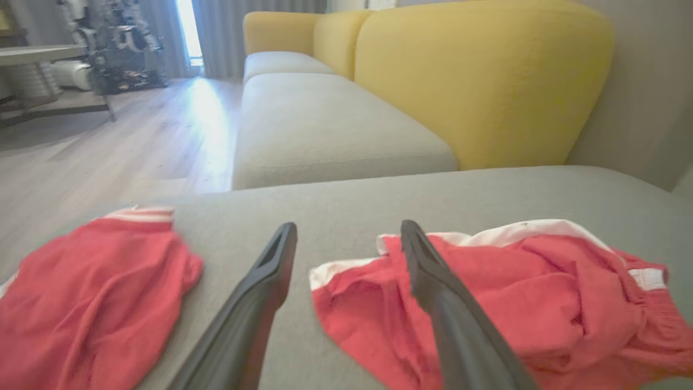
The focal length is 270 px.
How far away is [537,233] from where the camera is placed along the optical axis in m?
0.28

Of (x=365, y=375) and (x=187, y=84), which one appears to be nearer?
(x=365, y=375)

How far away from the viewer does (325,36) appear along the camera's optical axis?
79.40 inches

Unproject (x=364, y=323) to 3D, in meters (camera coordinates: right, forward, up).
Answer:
(0.014, 0.211, -0.093)

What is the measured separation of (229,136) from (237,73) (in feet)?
6.92

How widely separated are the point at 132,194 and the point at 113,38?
2.46 m

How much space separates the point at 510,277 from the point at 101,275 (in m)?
0.33

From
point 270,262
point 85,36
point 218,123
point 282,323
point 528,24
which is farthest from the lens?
point 85,36

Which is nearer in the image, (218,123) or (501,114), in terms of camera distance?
(501,114)

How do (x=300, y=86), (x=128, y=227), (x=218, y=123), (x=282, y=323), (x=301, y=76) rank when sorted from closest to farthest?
1. (x=282, y=323)
2. (x=128, y=227)
3. (x=300, y=86)
4. (x=301, y=76)
5. (x=218, y=123)

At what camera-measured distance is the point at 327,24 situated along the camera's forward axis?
194.7 centimetres

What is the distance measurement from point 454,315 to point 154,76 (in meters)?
3.42

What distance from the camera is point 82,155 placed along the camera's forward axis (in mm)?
1282

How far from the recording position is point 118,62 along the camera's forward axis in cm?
237.7

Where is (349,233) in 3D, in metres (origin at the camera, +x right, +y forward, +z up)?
(0.003, 0.314, -0.032)

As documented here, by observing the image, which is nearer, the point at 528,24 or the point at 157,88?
the point at 528,24

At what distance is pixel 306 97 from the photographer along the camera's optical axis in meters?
0.93

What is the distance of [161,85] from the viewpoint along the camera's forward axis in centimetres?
260.0

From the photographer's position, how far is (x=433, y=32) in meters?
0.81

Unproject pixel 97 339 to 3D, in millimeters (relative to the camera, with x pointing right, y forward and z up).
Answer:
(-171, 173, -91)

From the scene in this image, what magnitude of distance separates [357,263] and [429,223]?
0.14 metres

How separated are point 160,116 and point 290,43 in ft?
4.43

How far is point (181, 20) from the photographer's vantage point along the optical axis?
279.9 centimetres
